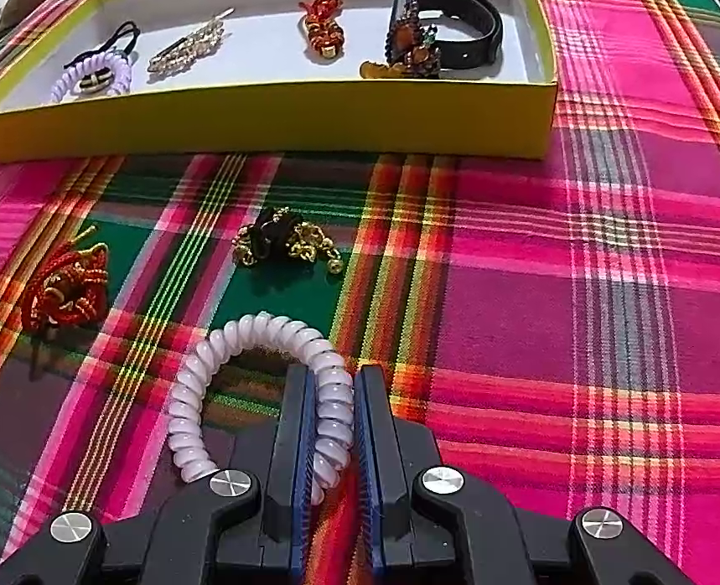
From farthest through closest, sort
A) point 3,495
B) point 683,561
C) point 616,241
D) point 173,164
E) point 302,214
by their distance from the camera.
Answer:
point 173,164
point 302,214
point 616,241
point 3,495
point 683,561

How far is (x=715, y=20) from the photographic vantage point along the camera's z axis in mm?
238

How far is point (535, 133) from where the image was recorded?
0.169 meters

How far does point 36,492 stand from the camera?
12.4 centimetres

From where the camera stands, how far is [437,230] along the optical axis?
0.166m

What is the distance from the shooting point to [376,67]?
0.633ft

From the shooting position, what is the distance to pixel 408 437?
0.097 metres

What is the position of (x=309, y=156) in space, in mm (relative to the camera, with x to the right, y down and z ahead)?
(-19, -52, 193)

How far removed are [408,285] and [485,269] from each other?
2.5cm

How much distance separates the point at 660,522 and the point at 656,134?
150 mm

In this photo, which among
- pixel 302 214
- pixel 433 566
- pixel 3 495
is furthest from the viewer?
pixel 302 214

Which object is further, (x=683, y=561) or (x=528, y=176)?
(x=528, y=176)

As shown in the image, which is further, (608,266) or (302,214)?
(302,214)

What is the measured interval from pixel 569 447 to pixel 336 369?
0.064 metres

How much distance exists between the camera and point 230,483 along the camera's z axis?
0.262 ft

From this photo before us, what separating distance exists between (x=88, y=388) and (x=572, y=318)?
0.148 metres

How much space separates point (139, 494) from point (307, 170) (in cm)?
12.7

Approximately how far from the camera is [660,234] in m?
0.154

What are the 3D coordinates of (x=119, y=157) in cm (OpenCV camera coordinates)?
(-10.9, -6.0, 21.0)

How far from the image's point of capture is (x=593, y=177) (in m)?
0.171

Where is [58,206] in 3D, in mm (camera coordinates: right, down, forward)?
(-132, -36, 196)

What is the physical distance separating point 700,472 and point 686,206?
0.096 m

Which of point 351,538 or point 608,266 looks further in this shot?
point 608,266
